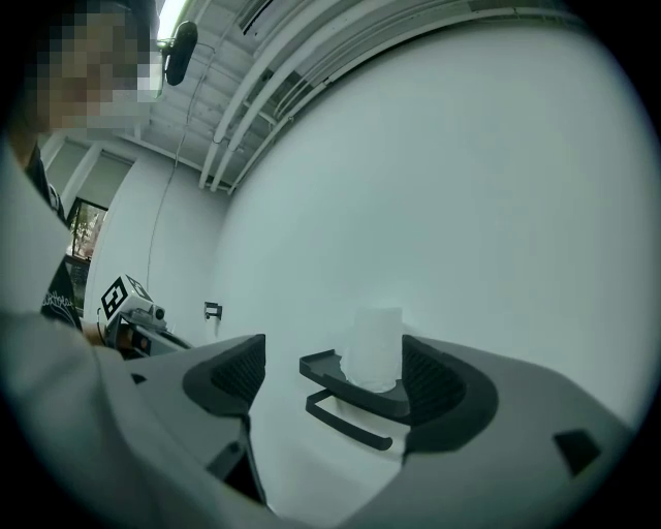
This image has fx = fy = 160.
Estimate how far from the lens the point at <212, 227> is.
1: 2732 millimeters
2: 1838 millimeters
2
Please report the distance between the lens and the point at <189, 220>.
1: 1627 millimeters
2: 743 millimeters
1
How far is the point at <394, 289> from where the picture was taken?
1: 246 millimeters
2: 414 millimeters
1
whats closer to the camera the point at <453, 218> or the point at <343, 301>
1: the point at <453, 218>
2: the point at <343, 301>
1
the camera and the point at <246, 126> more than 400 millimeters apart?
1: No
2: Yes
2
